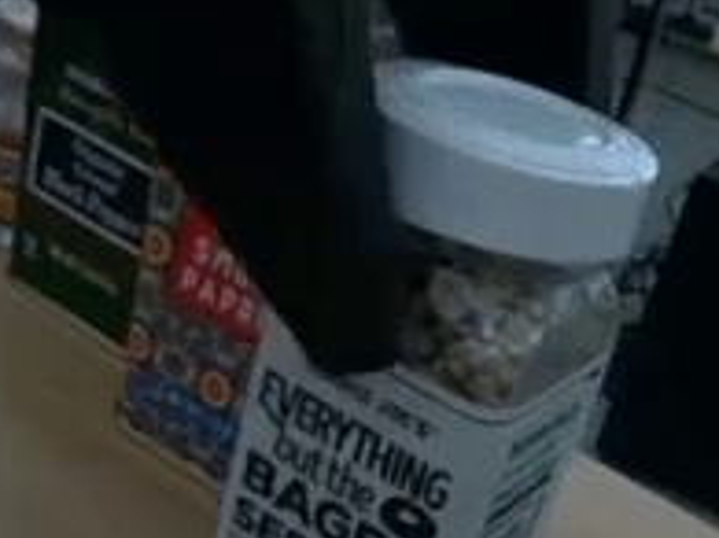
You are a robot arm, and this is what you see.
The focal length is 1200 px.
If I'm looking through this camera, how far away is pixel [267, 252] (inches)? Number only. Answer: 6.1
the camera and pixel [488, 425] less than 8.8 in apart? Answer: Yep.
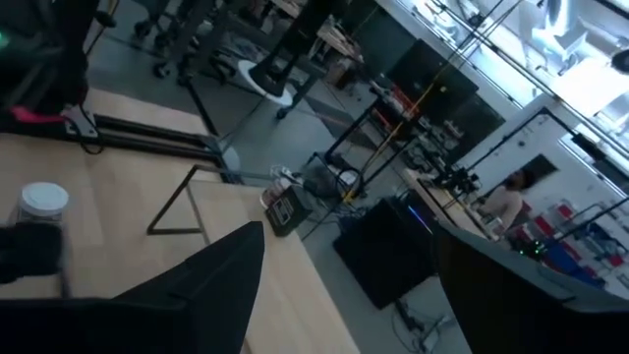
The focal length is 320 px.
If I'm looking through this camera, how far away is pixel [448, 199] (inches)? Number only. Answer: 101.3
the camera and pixel [356, 107] less than 330 in apart? Answer: Yep.
